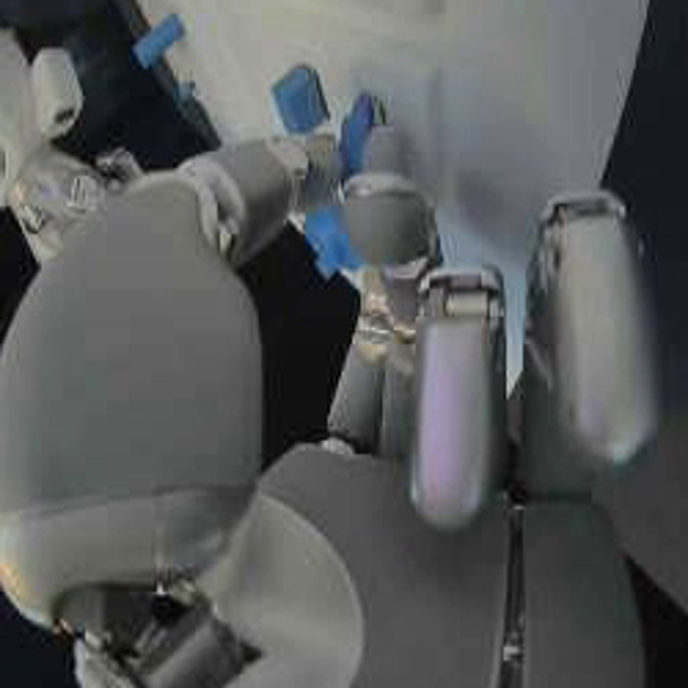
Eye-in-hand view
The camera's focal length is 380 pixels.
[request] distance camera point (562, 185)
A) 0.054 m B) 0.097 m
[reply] B
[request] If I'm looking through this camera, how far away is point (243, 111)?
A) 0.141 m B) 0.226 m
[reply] B
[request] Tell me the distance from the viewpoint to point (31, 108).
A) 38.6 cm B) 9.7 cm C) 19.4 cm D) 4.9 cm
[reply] C
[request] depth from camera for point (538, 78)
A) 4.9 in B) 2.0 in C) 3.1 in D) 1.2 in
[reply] C
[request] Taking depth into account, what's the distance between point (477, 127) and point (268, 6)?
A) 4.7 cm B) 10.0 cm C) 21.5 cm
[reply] B
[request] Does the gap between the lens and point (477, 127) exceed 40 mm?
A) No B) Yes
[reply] B
